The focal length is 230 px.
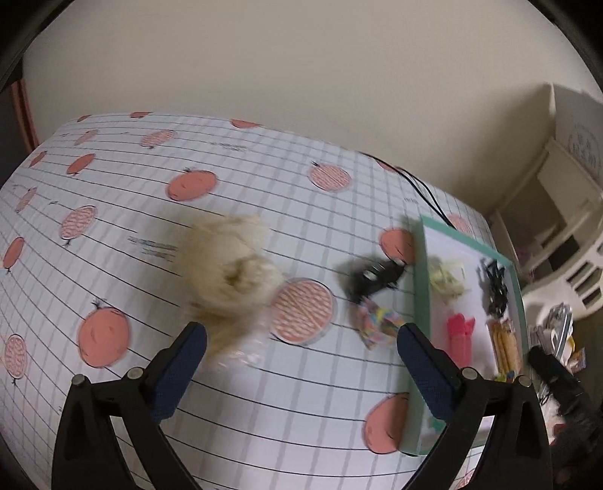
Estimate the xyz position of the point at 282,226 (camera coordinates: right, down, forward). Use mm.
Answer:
(-20, -38, 264)

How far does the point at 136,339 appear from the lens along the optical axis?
0.162 metres

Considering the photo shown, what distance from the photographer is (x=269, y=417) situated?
156 mm

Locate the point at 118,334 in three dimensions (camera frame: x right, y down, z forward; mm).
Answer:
(-170, 69, 158)

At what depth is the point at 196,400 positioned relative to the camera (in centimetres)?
15.0

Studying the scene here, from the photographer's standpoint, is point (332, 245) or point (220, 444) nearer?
point (220, 444)

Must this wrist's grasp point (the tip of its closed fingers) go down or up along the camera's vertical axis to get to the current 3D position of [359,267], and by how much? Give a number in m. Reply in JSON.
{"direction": "up", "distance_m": 0.026}

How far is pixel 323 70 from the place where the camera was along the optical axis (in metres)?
0.338

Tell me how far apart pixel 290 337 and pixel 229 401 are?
7.8cm

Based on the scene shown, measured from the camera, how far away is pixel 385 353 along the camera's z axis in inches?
8.10

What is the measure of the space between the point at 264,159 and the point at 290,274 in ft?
0.658

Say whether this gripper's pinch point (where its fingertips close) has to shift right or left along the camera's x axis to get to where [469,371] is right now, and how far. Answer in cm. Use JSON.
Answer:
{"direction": "right", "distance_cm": 6.4}

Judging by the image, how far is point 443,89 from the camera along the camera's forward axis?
29.5 cm

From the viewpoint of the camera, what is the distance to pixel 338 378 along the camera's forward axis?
0.607 ft

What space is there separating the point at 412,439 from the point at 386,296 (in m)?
0.156

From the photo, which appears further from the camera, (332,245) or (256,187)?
(256,187)

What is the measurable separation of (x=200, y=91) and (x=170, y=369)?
0.575 metres

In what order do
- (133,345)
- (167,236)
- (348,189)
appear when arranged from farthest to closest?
(348,189), (167,236), (133,345)

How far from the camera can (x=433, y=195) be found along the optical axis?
1.264 ft

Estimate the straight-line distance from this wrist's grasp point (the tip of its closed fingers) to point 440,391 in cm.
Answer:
8.5

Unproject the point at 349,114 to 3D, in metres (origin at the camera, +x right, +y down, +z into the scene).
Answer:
(0.101, -0.298, 0.403)

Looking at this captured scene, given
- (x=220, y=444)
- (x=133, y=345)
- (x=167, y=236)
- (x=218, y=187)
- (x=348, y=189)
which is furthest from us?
(x=348, y=189)

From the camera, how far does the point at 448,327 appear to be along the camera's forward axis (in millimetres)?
227

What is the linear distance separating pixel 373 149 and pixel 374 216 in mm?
239

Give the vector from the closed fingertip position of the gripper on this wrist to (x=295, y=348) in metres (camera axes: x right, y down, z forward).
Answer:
(-0.004, 0.043, 0.063)

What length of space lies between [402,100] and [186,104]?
0.492m

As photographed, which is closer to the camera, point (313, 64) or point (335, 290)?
point (335, 290)
